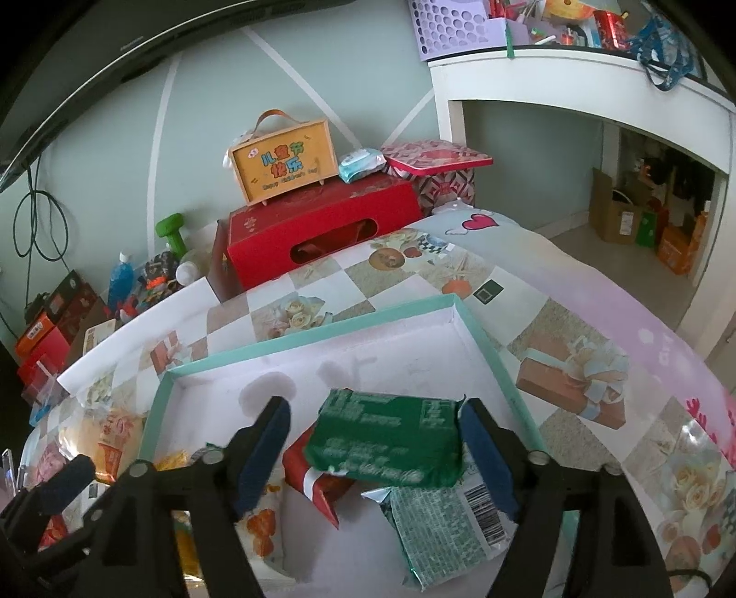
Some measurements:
Which one is more in the foreground, the dark green packet at (391, 437) or point (187, 329)? Reply in plain English.
Comparing the dark green packet at (391, 437) and point (187, 329), the smaller distance from the camera belongs to the dark green packet at (391, 437).

How far is the pale green patterned packet at (441, 524) from me, looking through this camera, in m? Reply in plain English.
From the lens, the pale green patterned packet at (441, 524) is about 0.109 m away.

closer to camera: point (416, 439) or point (485, 158)? Reply in plain English.
Between point (416, 439) and point (485, 158), the one closer to the camera is point (416, 439).

I'm trying to figure out if point (551, 378) or point (587, 175) is closer to the camera. Which? Reply in plain English.
Looking at point (551, 378) and point (587, 175), what sits nearer the lens is point (551, 378).

Point (416, 439) and point (596, 207): distance, in m? Reply in plain English.
The 3D distance between point (416, 439) and point (596, 207) comes to 1.604 m.

How far from the camera would you say point (596, 207) is, in m? Reply in plain English.
The photo places point (596, 207) at a depth of 1.031 m.

How far does the camera sit from point (210, 160), in m? Reply in plain English.
The depth of point (210, 160) is 0.474 m.

